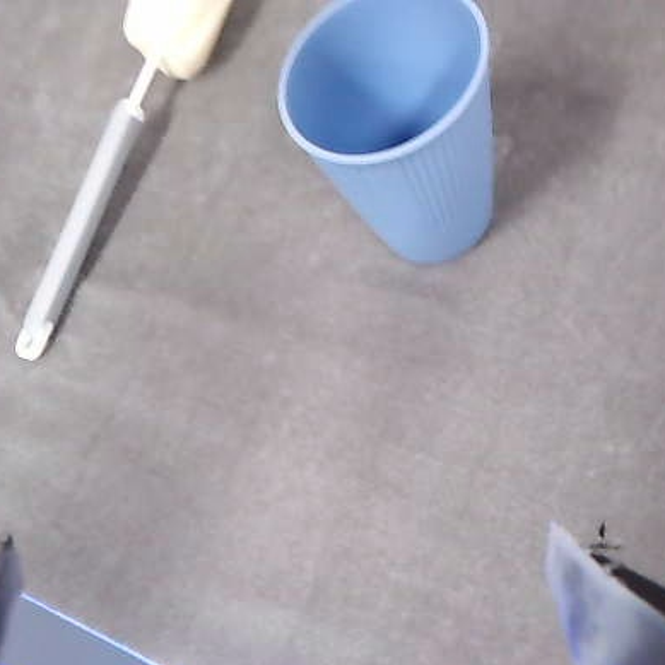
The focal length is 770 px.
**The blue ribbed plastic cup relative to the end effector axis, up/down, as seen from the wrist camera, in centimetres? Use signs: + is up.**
8.2

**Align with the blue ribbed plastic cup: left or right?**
right

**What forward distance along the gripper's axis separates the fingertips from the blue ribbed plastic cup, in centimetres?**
26.1

